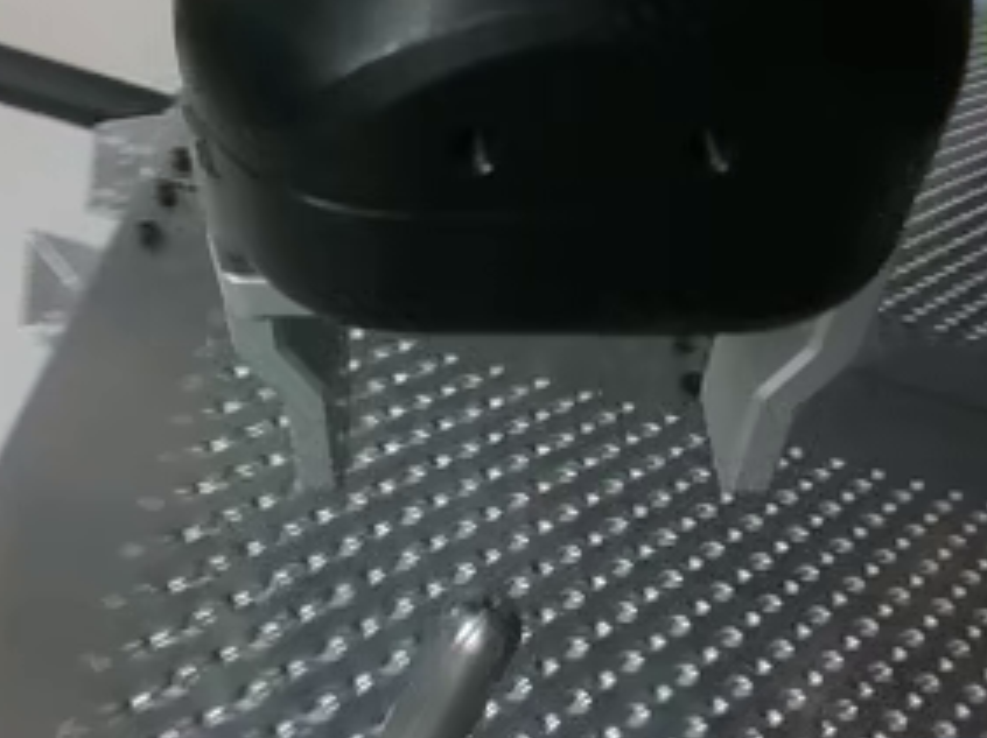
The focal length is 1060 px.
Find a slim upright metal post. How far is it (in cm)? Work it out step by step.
Location: (449, 666)
Endpoints: (406, 682), (477, 721)
Apparent size = √((477 - 406)² + (721 - 682)²) = 81 px
Real size ≈ 1.2 cm
Distance = focal length · real size / apparent size = 1060 · 1.2 / 81 = 15.7 cm
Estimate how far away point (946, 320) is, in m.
0.600
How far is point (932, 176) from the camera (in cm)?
74.7
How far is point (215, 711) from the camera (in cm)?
29.6
